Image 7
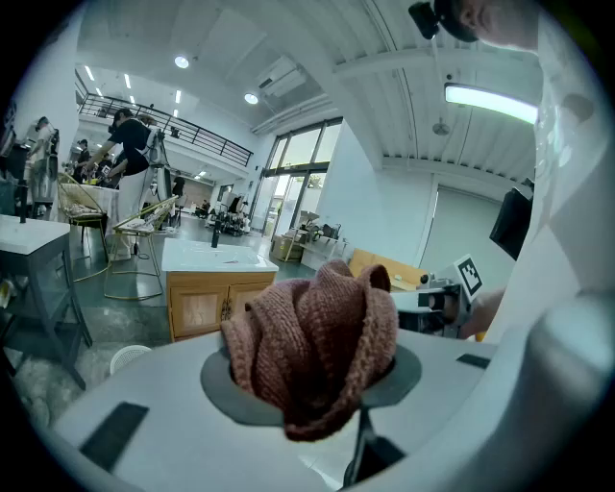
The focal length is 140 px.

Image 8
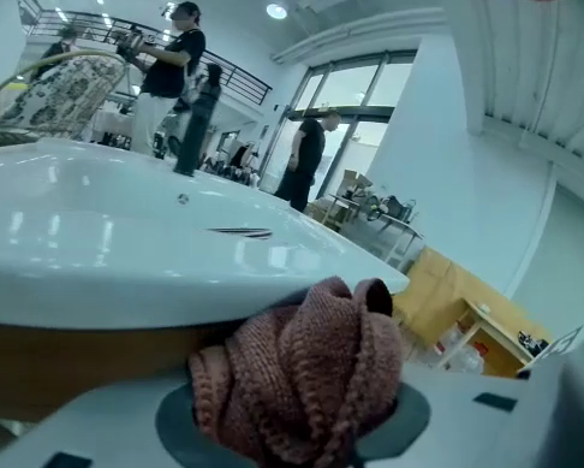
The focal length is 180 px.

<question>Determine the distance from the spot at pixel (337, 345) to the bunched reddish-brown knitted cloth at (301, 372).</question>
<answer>0.02 metres.</answer>
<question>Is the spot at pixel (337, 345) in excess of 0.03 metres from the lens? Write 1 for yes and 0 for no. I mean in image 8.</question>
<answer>1</answer>
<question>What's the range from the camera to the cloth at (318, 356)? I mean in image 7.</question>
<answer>0.07 metres.</answer>
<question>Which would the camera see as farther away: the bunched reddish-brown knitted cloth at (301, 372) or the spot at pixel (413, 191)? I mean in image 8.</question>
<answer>The spot at pixel (413, 191).</answer>
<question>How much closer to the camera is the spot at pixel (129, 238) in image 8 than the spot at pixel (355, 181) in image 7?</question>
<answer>2.77 metres.</answer>
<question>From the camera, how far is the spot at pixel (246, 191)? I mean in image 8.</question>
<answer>0.39 metres.</answer>
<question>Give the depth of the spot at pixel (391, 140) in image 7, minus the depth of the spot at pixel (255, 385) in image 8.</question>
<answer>1.82 metres.</answer>
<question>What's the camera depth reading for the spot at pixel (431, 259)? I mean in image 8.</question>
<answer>1.78 metres.</answer>
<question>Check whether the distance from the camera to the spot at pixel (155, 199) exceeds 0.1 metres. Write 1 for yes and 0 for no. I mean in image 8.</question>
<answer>1</answer>
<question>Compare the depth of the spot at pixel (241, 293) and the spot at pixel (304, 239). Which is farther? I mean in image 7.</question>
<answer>The spot at pixel (304, 239).</answer>
